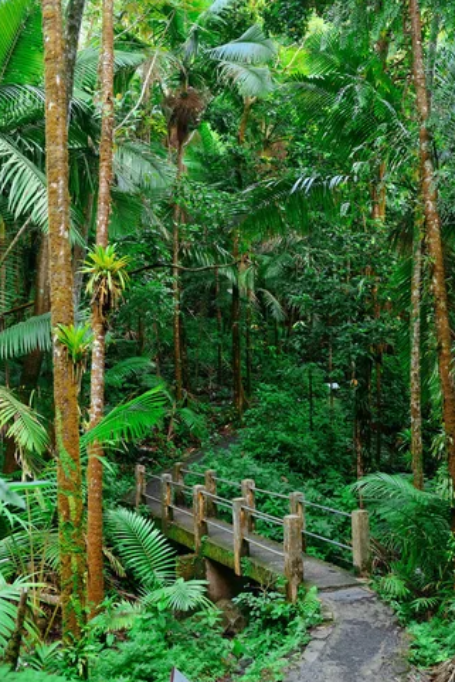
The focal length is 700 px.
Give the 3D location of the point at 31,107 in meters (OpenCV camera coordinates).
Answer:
(-2.89, -3.45, 10.59)

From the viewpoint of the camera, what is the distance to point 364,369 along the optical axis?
13.4 metres

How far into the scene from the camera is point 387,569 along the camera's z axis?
28.6ft

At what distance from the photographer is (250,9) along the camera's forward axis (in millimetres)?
17077

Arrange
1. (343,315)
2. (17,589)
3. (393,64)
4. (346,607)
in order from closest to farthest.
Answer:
1. (17,589)
2. (346,607)
3. (393,64)
4. (343,315)

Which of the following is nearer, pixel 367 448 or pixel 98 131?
pixel 98 131

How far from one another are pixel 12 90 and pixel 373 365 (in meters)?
8.42

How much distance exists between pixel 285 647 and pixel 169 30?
12751mm

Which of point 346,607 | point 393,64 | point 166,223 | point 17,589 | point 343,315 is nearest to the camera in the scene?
point 17,589

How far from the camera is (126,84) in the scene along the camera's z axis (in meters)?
13.6

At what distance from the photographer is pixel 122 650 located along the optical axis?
6322 millimetres

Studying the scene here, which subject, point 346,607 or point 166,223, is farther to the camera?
point 166,223

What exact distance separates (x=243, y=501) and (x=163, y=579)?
4.85ft

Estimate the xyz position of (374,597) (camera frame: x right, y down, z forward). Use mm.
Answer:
(1648, 2869, 7663)

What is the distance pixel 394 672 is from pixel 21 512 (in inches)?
159

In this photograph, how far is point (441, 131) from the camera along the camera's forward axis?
7458mm

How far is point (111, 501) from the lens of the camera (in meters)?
12.1

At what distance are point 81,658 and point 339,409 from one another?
13.0 metres

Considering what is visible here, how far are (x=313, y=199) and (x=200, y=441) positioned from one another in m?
9.27

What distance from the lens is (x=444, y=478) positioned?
7220 millimetres

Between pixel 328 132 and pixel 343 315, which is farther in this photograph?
pixel 343 315

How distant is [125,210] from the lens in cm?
1261

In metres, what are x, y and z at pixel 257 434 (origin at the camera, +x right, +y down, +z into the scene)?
(0.69, 2.18, 16.18)
